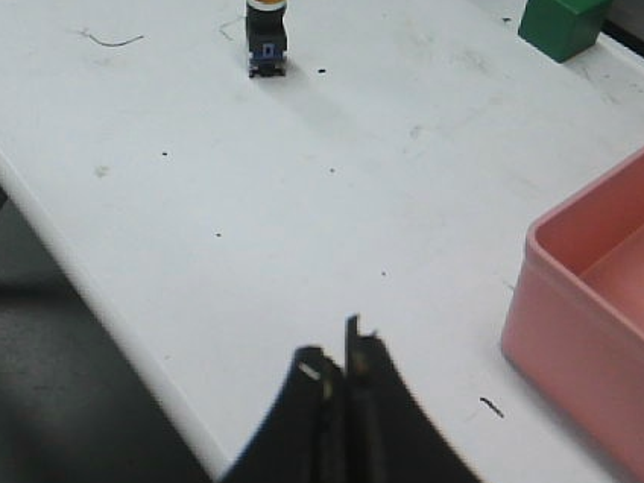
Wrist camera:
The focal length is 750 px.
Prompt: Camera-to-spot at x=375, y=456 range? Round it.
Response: 0.08 m

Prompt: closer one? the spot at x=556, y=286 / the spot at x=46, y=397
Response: The spot at x=556, y=286

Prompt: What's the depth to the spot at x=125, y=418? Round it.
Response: 1.18 m

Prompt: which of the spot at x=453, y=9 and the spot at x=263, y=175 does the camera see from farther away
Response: The spot at x=453, y=9

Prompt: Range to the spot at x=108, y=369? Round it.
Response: 1.23 m

